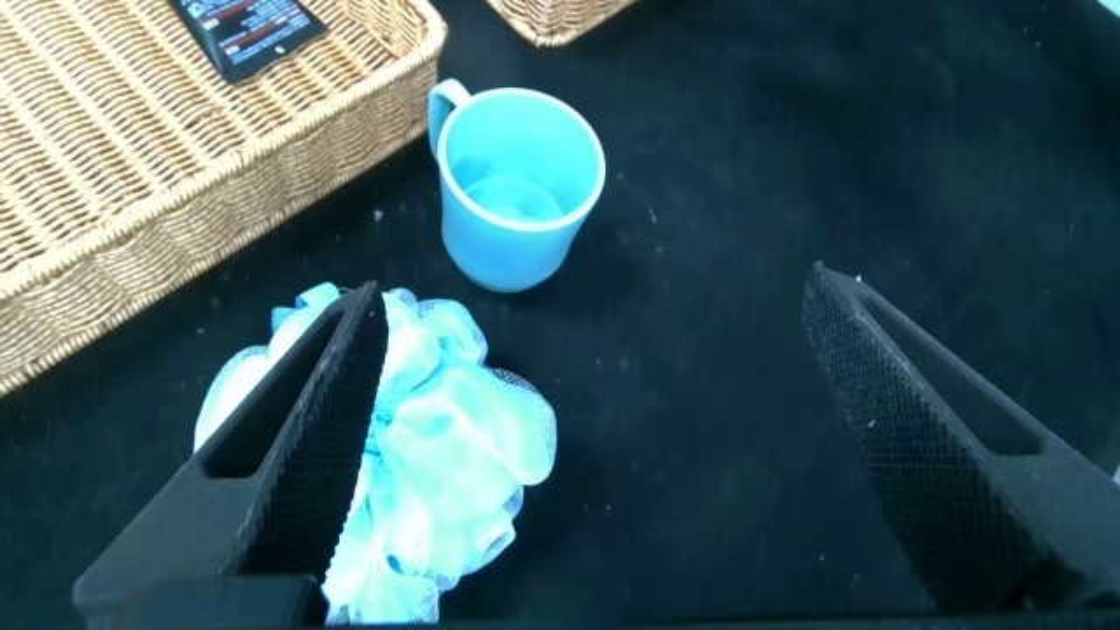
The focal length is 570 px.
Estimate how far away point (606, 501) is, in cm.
30.3
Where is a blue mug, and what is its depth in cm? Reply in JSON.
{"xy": [515, 142], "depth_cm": 30.3}
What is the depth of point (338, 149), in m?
0.32
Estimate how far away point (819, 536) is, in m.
0.32
